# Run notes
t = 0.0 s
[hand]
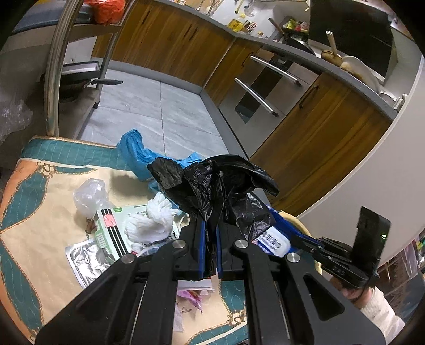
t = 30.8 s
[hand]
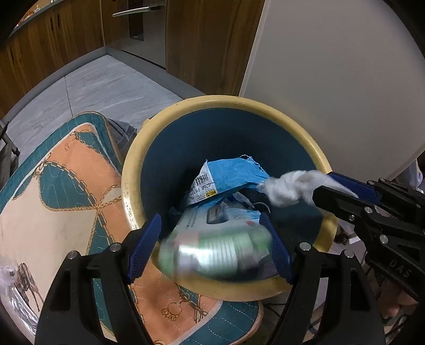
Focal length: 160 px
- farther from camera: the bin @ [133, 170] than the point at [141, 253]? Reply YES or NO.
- YES
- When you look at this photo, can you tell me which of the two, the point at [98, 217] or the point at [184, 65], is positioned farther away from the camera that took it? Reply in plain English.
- The farther one is the point at [184, 65].
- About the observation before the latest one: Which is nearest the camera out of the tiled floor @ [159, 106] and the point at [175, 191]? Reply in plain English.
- The point at [175, 191], it seems.
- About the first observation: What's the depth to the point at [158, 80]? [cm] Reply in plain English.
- About 133.2 centimeters.
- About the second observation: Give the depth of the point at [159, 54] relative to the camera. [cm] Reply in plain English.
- The camera is 52.4 centimeters from the point at [159, 54].
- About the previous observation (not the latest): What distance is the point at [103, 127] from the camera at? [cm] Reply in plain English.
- 62.6 centimeters.
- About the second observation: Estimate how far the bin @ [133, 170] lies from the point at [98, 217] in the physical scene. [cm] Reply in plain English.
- It's about 7.1 centimeters.
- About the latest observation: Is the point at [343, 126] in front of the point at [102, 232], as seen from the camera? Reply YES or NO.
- NO
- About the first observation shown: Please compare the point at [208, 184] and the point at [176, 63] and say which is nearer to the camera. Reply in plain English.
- The nearer one is the point at [208, 184].
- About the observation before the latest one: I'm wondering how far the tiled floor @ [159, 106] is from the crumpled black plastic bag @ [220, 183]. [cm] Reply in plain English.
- Best guess: 109.3 centimeters.
